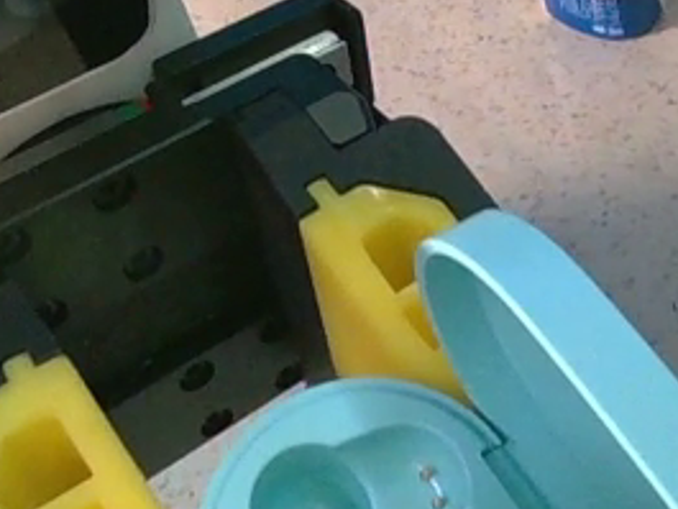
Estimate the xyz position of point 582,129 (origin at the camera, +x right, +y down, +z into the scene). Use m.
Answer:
(0.107, -0.055, 0.431)

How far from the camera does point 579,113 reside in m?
0.44

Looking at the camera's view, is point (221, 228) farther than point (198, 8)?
No

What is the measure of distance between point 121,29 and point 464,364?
67mm

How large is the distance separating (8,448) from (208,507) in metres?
0.03

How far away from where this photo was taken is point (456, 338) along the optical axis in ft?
0.40

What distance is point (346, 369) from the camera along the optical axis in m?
0.15

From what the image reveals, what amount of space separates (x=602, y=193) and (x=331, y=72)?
10.61 inches

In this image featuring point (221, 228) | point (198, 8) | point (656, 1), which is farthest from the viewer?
point (198, 8)

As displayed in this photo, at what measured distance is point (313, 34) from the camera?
17.2cm

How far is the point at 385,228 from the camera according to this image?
0.14m

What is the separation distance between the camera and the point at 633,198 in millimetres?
400

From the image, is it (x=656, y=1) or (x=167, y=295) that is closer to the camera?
(x=167, y=295)

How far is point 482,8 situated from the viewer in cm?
50.4

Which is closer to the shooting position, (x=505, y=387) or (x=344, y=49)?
(x=505, y=387)

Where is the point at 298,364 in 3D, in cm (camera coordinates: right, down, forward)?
(-0.7, 2.0, 18.4)

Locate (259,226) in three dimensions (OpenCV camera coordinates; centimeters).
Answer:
(-1.2, -0.5, 16.4)

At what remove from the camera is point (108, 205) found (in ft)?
0.50

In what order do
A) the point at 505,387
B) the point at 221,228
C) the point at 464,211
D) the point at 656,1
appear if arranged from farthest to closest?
the point at 656,1 > the point at 221,228 > the point at 464,211 > the point at 505,387

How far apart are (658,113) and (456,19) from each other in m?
0.13

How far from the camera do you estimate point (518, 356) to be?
0.12 meters

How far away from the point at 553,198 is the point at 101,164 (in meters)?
0.29
